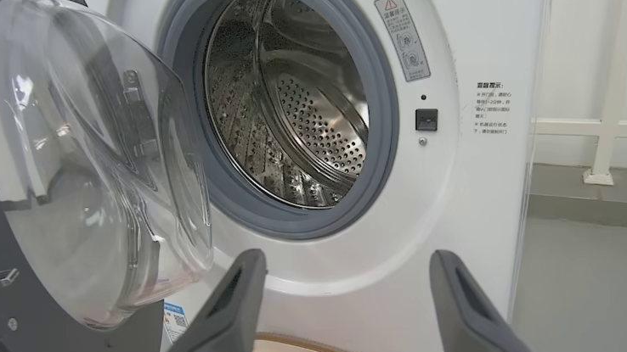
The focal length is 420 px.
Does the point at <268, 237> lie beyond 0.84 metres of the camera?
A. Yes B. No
B
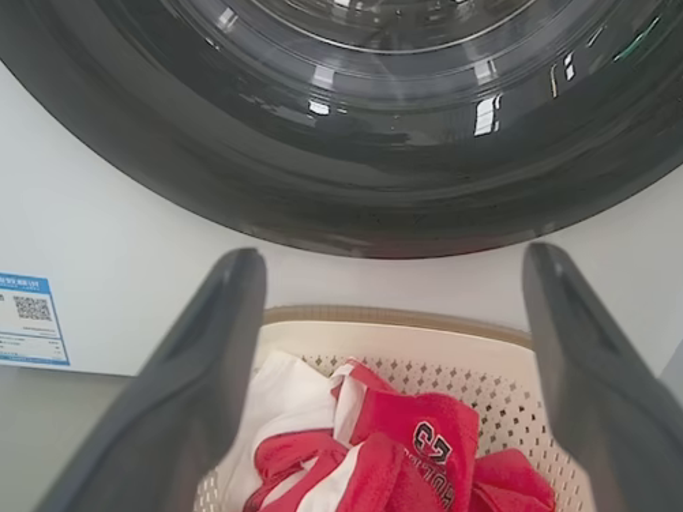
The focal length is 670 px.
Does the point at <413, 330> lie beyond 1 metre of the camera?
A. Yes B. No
B
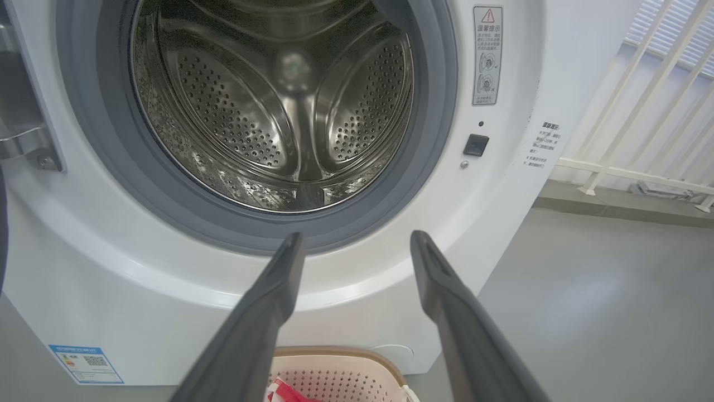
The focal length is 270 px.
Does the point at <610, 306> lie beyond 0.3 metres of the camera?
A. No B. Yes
B
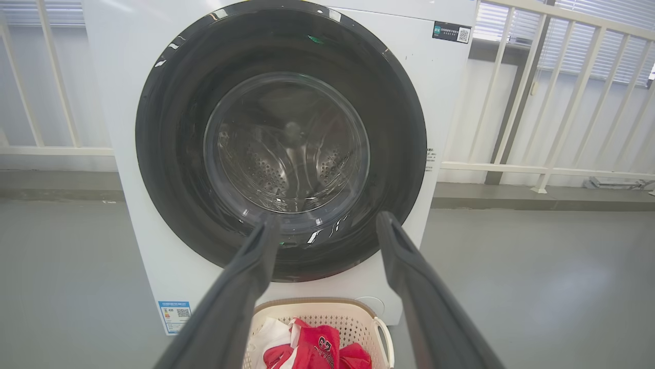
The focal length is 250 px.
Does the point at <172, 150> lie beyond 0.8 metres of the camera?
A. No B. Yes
A
